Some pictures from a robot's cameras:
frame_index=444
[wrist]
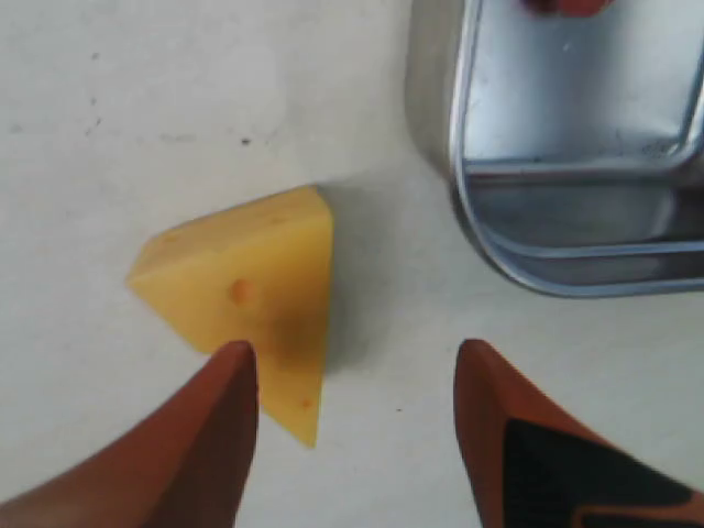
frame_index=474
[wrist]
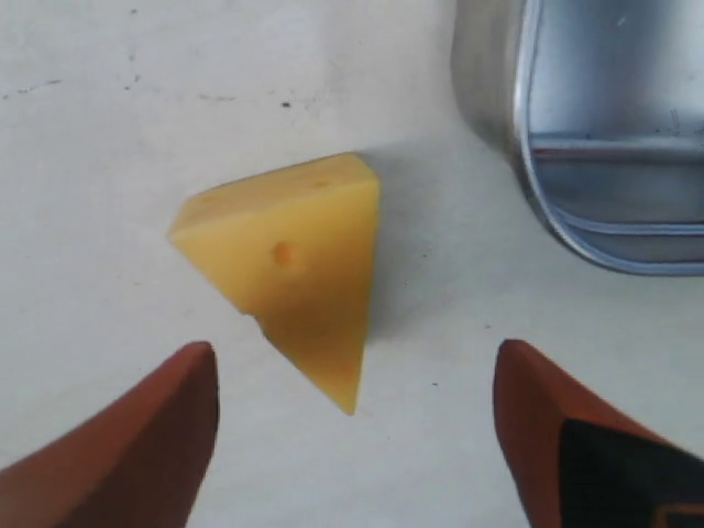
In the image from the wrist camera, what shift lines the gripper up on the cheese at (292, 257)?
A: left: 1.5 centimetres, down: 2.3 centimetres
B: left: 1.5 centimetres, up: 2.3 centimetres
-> B
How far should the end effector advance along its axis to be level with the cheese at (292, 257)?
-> 1.7 centimetres
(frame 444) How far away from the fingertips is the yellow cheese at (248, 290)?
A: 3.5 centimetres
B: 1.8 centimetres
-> A
